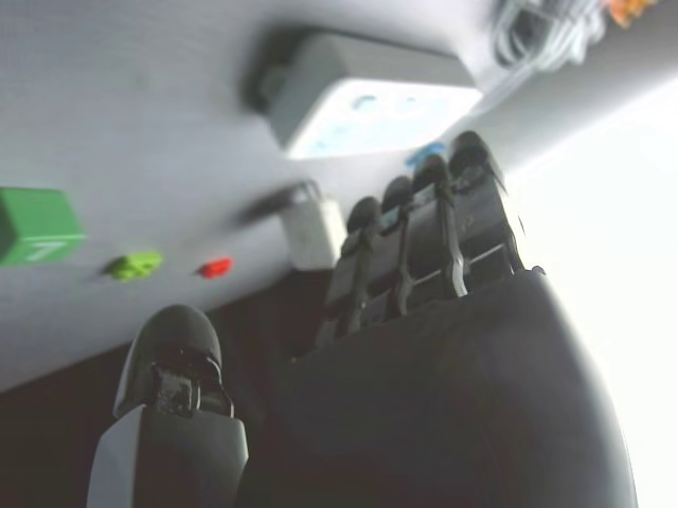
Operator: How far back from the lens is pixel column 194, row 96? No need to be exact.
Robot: 18 centimeters
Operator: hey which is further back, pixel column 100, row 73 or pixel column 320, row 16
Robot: pixel column 320, row 16
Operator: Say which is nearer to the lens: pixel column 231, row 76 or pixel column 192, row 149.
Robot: pixel column 231, row 76
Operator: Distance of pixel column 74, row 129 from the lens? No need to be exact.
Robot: 15 centimeters
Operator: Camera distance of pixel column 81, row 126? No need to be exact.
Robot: 15 centimeters
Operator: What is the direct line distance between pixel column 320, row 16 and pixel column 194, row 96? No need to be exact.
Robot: 7 centimeters
